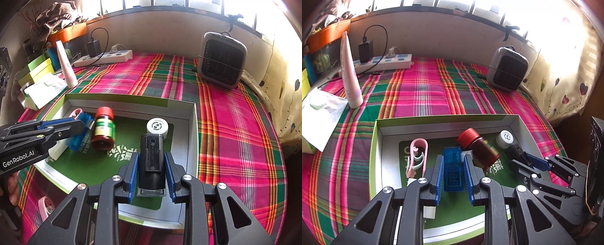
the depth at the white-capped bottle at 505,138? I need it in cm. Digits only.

17.3

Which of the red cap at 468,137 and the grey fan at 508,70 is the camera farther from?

grey fan

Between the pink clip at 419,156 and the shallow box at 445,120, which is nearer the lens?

pink clip

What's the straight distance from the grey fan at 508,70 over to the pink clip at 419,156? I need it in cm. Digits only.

31.9

